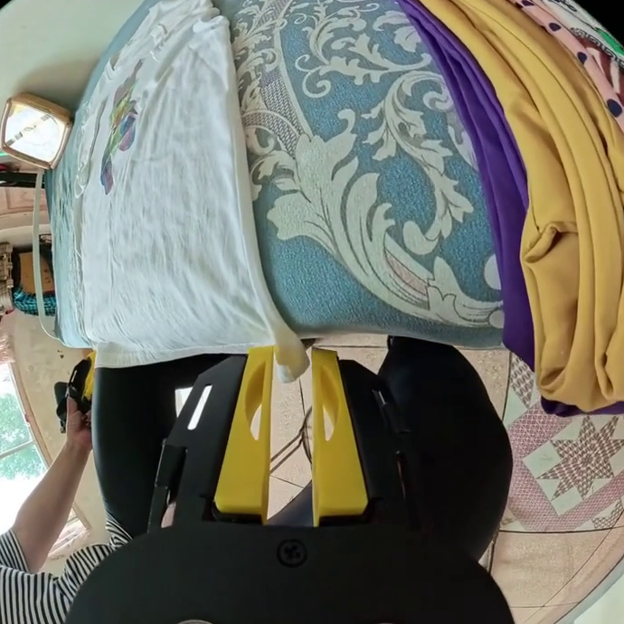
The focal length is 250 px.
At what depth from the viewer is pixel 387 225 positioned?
0.12 m

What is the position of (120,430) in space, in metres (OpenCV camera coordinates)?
(-0.339, 0.195, 0.332)

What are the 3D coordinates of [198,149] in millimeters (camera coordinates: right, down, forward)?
(-97, -151, 193)

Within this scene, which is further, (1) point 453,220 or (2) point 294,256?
(2) point 294,256

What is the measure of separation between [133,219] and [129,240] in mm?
28

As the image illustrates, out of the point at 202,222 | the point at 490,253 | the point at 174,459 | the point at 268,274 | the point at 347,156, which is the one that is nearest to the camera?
the point at 174,459

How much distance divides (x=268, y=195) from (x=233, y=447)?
0.483 feet

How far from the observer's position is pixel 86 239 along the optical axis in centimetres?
42.4

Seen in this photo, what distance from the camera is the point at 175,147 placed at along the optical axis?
0.21 m

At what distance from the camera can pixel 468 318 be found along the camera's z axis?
118mm

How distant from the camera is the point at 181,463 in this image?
0.06 metres

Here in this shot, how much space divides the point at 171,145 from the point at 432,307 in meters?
0.29

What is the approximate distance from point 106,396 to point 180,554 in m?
0.48

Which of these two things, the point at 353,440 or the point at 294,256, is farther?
the point at 294,256

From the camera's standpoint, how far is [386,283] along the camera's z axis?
127mm

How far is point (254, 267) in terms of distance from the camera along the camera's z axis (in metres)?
0.16

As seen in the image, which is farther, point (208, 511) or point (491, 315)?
point (491, 315)

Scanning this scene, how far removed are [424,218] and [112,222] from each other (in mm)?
425

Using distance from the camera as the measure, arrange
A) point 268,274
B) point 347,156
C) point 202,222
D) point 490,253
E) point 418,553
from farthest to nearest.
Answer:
point 202,222 → point 268,274 → point 347,156 → point 490,253 → point 418,553

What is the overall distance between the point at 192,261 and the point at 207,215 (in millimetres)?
42

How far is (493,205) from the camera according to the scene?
0.09 m

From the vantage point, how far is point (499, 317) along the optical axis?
0.11m

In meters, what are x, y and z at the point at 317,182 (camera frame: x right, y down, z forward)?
(0.004, -0.074, 0.137)
